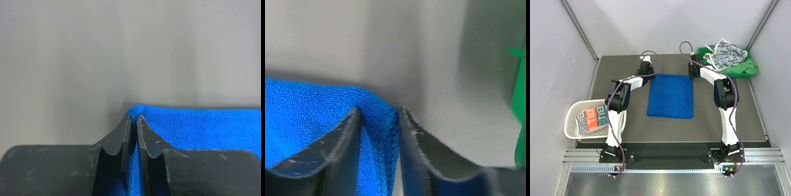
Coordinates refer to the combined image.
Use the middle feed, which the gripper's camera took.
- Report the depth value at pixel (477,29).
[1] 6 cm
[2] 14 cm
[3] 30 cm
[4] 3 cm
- [2] 14 cm
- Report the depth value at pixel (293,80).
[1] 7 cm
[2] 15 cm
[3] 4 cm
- [2] 15 cm
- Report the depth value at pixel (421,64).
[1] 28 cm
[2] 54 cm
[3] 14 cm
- [3] 14 cm
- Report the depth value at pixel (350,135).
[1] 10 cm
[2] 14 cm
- [1] 10 cm
